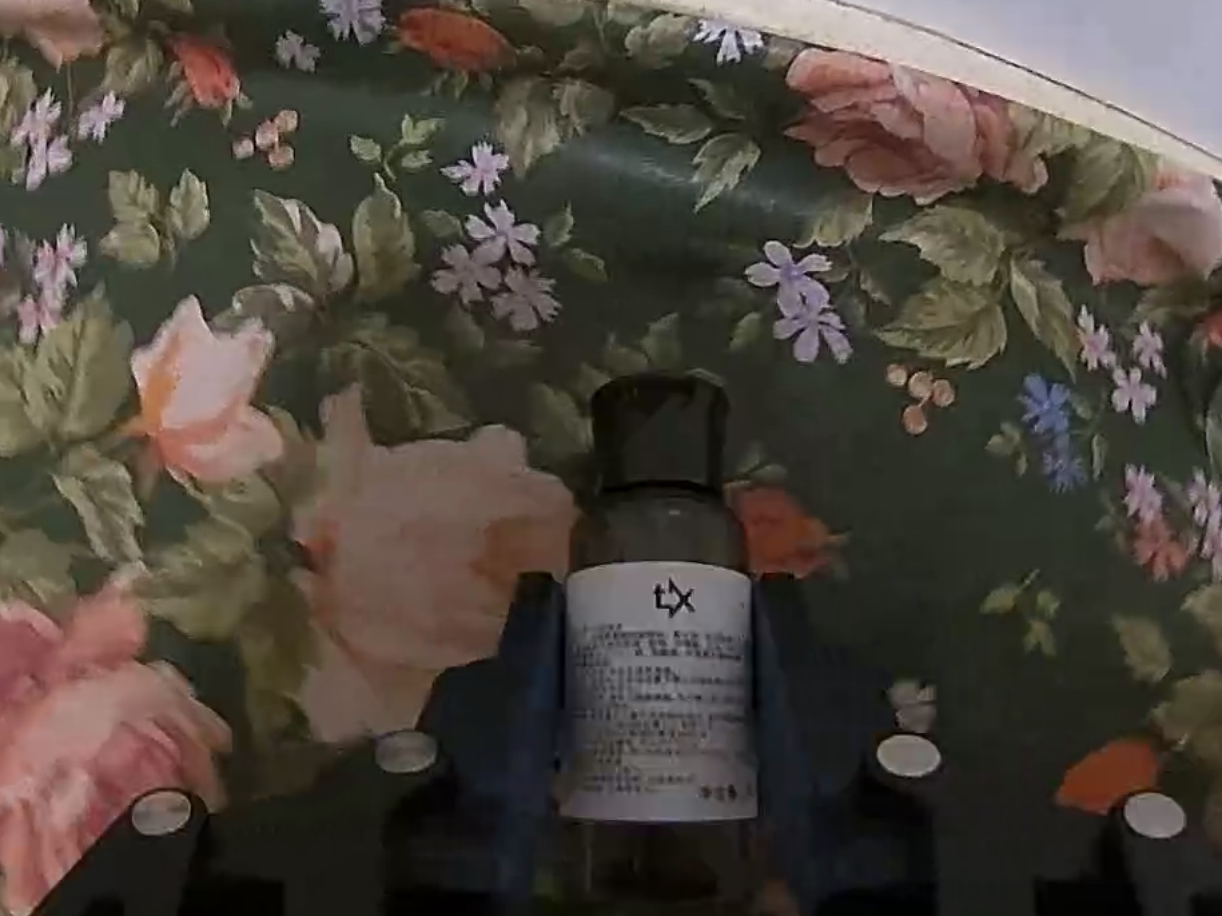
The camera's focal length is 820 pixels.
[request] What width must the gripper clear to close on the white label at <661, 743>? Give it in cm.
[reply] 2.4 cm
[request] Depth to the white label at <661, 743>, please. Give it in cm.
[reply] 9.8 cm
